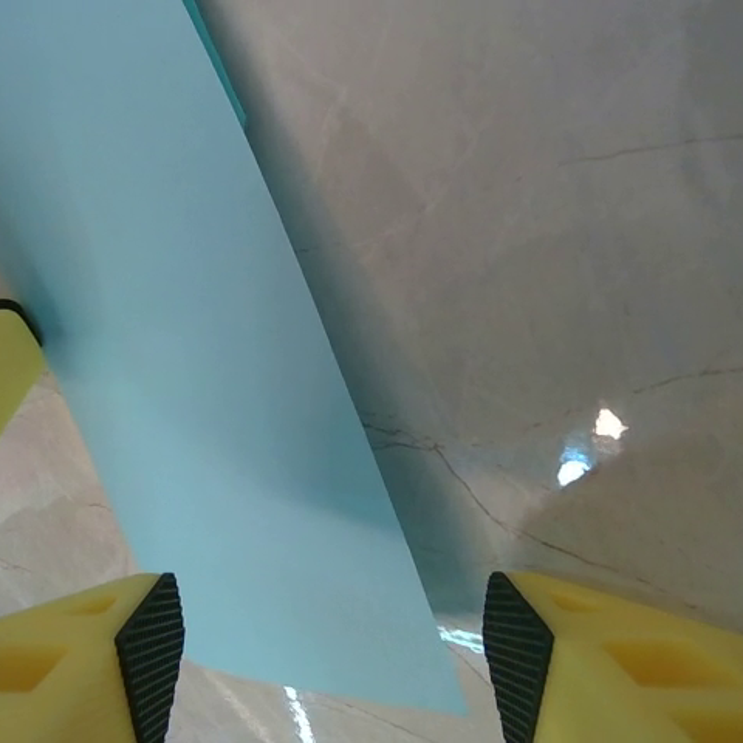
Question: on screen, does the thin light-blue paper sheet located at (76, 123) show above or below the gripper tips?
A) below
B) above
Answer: B

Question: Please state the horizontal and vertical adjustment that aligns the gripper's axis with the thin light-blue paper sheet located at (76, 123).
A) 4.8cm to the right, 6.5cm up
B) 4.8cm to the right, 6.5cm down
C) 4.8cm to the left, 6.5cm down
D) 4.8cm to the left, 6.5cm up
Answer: D

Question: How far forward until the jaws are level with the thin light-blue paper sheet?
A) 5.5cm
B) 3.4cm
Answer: A

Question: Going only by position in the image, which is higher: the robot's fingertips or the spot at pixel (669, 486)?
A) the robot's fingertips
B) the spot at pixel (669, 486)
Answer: B

